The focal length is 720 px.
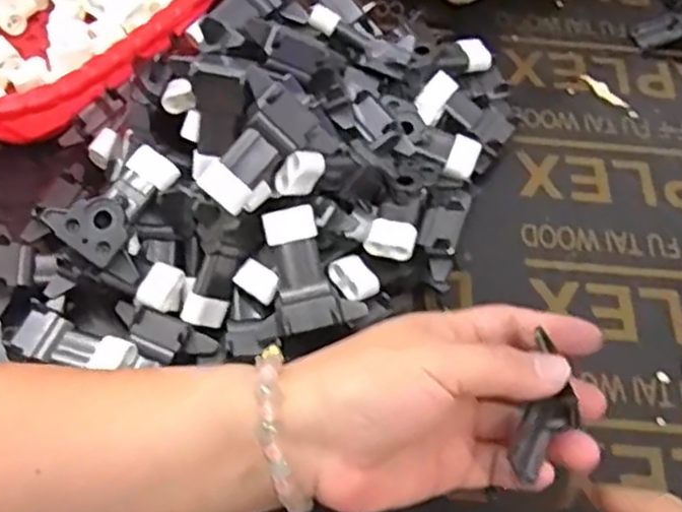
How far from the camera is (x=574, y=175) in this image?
49.0cm

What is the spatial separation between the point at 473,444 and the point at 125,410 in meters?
0.16

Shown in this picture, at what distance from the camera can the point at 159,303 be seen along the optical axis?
0.38 metres

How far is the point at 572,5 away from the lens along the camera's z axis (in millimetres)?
581

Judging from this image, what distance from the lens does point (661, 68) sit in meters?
0.55

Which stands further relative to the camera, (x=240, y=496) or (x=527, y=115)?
(x=527, y=115)

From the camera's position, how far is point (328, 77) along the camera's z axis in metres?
0.40

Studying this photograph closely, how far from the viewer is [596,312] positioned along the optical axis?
438mm

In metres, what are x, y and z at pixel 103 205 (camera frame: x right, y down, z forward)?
(-0.123, -0.026, 0.365)

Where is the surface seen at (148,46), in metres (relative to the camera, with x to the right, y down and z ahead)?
(-0.107, -0.116, 0.398)

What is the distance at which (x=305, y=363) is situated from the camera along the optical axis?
1.010ft

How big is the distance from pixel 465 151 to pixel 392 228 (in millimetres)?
82

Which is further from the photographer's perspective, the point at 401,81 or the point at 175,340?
the point at 401,81

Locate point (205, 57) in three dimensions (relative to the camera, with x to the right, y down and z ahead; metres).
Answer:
(-0.071, -0.104, 0.378)

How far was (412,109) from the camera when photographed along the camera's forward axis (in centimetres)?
44.5

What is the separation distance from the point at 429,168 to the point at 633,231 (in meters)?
0.15

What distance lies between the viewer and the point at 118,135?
0.40 meters

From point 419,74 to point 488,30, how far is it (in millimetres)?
117

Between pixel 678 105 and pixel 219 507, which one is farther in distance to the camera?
pixel 678 105

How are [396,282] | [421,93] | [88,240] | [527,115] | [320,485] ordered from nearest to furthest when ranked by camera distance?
[320,485], [88,240], [396,282], [421,93], [527,115]

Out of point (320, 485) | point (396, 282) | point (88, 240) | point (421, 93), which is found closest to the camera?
point (320, 485)

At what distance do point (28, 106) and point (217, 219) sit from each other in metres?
0.11

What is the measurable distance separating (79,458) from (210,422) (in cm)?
5.4
